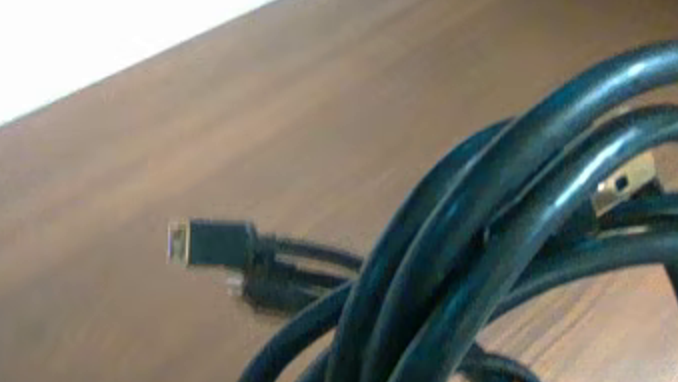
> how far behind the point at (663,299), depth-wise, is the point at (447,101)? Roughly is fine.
12 centimeters more distance.
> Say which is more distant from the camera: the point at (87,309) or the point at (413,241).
The point at (87,309) is farther.
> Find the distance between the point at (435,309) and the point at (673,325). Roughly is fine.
Approximately 43 centimeters.
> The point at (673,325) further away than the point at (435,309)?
yes
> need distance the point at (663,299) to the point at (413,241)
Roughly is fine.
About 43 centimeters.
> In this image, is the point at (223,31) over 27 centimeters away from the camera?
yes
